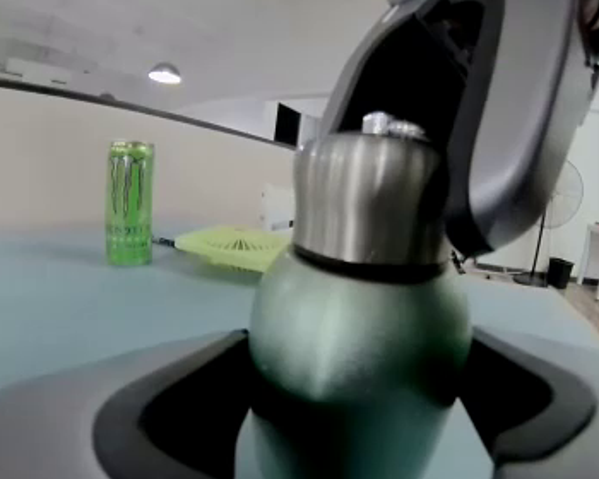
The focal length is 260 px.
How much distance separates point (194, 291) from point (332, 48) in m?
4.216

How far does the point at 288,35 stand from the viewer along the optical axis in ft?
11.345

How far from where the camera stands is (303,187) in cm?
8.2

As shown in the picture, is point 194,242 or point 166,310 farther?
point 194,242

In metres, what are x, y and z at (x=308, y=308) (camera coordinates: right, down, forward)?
(0.003, 0.022, 0.082)

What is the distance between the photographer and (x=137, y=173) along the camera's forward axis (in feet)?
0.932

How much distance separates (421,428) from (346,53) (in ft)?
13.886

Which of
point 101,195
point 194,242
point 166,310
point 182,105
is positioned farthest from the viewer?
point 182,105

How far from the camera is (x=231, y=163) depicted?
86.0 centimetres

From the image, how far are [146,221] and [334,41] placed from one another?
4.181 m

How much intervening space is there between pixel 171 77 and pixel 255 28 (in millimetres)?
1888

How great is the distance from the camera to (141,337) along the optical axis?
182mm

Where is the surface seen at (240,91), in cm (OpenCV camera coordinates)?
(-117.0, -270.8, 431.3)

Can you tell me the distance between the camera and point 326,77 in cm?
346.3

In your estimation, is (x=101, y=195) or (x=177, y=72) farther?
(x=177, y=72)

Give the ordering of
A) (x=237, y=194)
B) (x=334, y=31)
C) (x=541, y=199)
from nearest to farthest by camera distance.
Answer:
(x=541, y=199) → (x=237, y=194) → (x=334, y=31)

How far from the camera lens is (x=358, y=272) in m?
0.077

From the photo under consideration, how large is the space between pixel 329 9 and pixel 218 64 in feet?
7.640

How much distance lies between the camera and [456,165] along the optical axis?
0.039 meters

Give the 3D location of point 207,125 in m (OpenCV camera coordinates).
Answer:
(-0.294, -0.346, 0.745)

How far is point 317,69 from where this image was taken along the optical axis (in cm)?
348.3

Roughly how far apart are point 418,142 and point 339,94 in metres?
0.048

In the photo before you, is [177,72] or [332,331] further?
[177,72]
